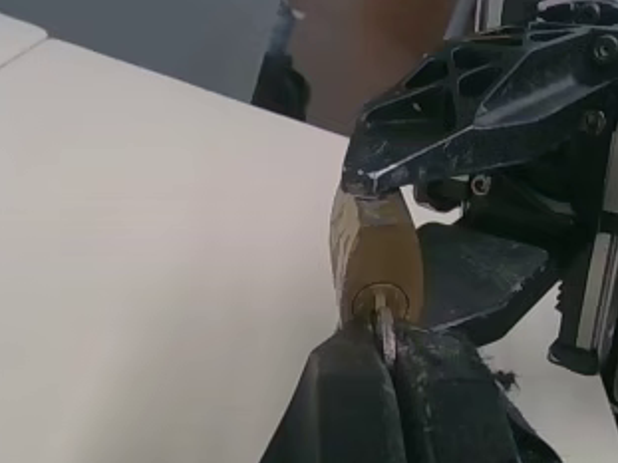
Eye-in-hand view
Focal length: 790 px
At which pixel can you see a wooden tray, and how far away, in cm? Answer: not in this picture
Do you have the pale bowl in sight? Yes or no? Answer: no
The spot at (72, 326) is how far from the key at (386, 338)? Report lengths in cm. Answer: 23.4
